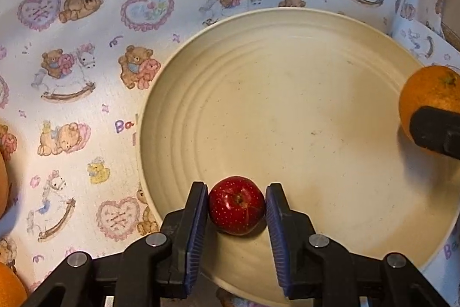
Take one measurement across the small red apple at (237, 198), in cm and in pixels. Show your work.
Actual span ~ 2.8 cm
Endpoints: (237, 175), (237, 236)
Span in pixels = 236 - 175 = 61 px
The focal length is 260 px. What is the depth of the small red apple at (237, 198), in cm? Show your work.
Distance from the camera = focal length * actual span / span in pixels = 260 * 2.8 / 61 = 11.9 cm
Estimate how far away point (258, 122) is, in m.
0.158
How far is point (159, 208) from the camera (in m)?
0.112
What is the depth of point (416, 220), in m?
0.114
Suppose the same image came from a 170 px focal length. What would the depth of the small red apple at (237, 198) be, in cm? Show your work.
Distance from the camera = focal length * actual span / span in pixels = 170 * 2.8 / 61 = 7.8 cm
